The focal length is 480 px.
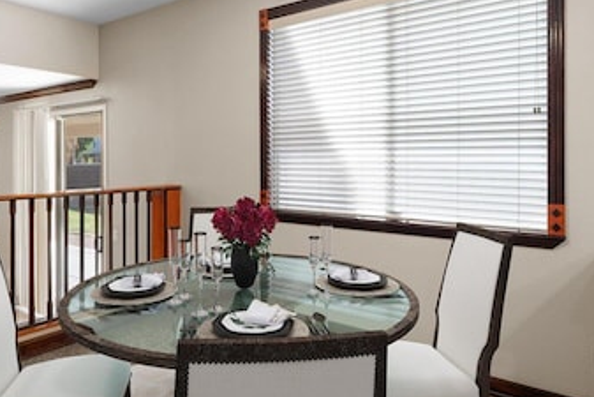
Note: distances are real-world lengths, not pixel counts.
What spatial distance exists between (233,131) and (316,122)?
28.6 inches

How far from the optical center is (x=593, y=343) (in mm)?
2456

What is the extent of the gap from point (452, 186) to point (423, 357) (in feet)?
3.70

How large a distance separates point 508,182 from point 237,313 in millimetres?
1727

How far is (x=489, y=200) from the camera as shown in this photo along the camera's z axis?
2.70 meters

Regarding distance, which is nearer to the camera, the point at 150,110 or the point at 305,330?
the point at 305,330

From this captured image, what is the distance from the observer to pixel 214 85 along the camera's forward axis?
3714mm

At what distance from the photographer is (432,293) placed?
9.50 ft

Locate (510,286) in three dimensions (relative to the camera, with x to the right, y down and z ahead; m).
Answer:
(1.08, 0.44, 2.64)

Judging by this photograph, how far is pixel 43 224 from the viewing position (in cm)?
493

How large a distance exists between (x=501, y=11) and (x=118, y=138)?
11.1ft

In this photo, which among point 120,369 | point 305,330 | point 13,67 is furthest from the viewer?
point 13,67

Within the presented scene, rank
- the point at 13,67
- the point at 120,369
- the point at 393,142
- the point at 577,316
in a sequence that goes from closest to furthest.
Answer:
the point at 120,369
the point at 577,316
the point at 393,142
the point at 13,67

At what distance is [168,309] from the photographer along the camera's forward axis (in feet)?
5.69

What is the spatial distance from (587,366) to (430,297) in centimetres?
77

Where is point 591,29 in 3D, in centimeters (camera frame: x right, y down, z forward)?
(136, -80, 237)

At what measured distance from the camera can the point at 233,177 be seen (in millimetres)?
3683

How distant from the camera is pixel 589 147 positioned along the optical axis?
2416 millimetres

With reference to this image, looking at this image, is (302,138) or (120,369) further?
(302,138)

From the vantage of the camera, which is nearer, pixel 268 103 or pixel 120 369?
pixel 120 369

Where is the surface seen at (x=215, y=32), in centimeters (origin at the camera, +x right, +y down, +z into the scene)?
(-66, -132, 367)

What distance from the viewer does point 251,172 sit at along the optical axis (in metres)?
3.59

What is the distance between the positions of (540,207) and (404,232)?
0.72m
